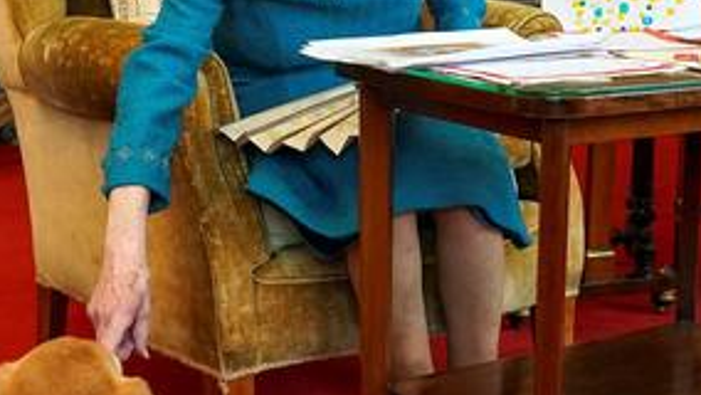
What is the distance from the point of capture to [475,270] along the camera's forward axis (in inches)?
85.4

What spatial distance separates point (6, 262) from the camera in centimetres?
355

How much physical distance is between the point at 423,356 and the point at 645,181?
4.41ft

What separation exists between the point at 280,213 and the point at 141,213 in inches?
13.8

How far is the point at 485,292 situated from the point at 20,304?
1.37m

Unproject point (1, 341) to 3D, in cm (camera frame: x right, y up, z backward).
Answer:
(-68, -28, -296)

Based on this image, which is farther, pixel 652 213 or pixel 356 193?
pixel 652 213

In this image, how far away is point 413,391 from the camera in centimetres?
198

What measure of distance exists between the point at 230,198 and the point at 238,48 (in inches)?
10.3

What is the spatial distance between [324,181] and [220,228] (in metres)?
0.16

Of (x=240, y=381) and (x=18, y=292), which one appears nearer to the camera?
(x=240, y=381)

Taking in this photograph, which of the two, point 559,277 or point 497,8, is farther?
point 497,8

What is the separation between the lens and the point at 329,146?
6.96 ft

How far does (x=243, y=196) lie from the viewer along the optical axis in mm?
2148

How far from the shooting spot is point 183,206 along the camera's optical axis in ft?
7.03

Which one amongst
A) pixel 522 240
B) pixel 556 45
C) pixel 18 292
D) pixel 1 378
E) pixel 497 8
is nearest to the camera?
pixel 1 378

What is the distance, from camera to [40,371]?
147 centimetres

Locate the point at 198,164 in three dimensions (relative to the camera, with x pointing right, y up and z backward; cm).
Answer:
(-21, 5, -212)

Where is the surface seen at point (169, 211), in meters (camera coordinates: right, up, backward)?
(-0.26, -0.02, -2.19)

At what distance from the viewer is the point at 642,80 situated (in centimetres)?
167

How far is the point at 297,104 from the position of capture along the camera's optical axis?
86.0 inches

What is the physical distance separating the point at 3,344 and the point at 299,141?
1106 mm

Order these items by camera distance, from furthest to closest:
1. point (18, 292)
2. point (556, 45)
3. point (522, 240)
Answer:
point (18, 292)
point (522, 240)
point (556, 45)
